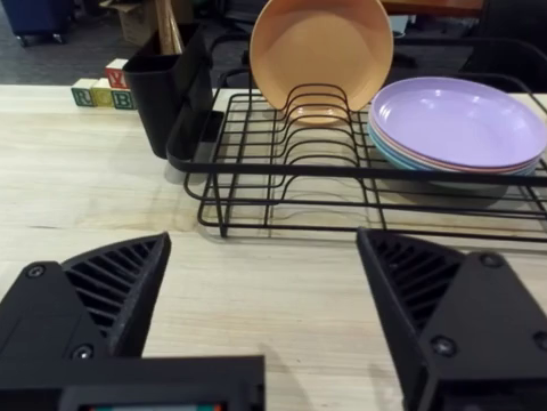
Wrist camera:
[request] I need to know: is the spot at (162,83) nearer the camera than the spot at (210,203) is?
[reply] yes
[request] Report the point-to-point distance between the spot at (162,83) and the spot at (264,347). [centimetres]
[reply] roughly 24.5cm
[request] I want to know how far the spot at (385,153) is from the camera. [centimetres]
[reply] Roughly 42.9cm from the viewpoint.
[request] Answer this for the image: the spot at (49,239) closer to the camera than the spot at (264,347)?
[reply] no
[request] Please tell me the depth of the spot at (150,125) as seen from the camera. [centimetres]
[reply] Estimated at 40.7cm.
